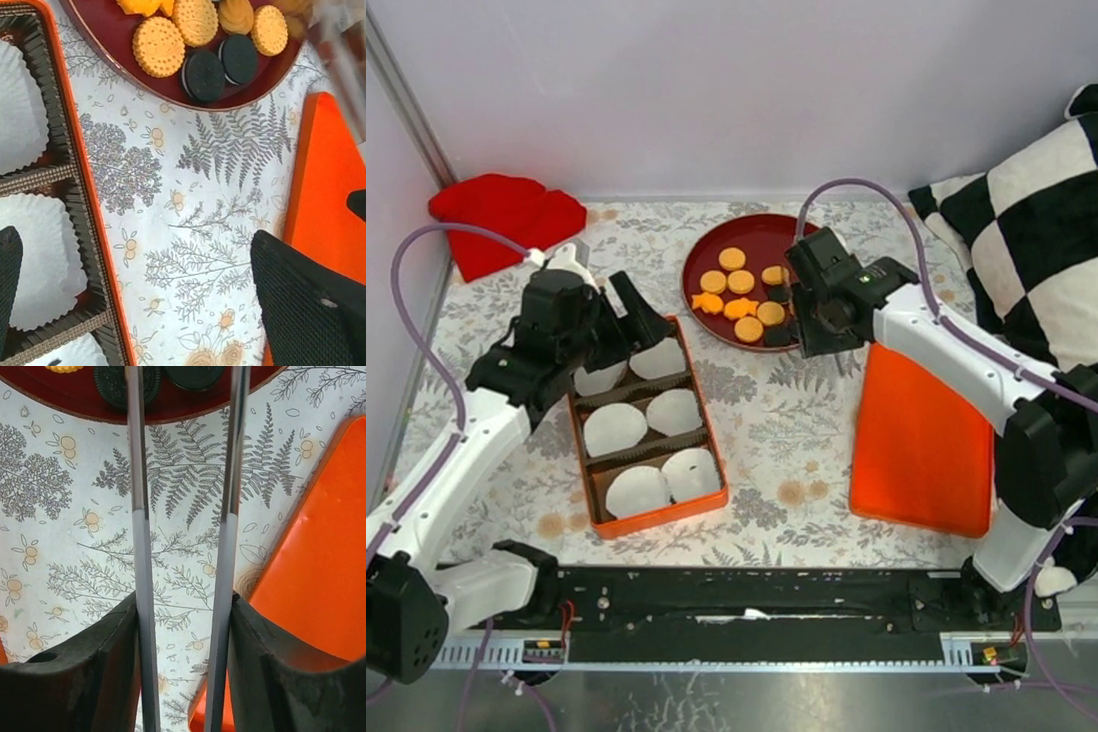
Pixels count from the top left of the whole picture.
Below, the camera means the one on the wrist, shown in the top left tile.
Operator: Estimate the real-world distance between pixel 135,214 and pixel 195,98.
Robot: 4.5 in
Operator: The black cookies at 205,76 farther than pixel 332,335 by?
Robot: 12.1 in
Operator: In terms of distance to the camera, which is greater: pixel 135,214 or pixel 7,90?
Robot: Pixel 135,214
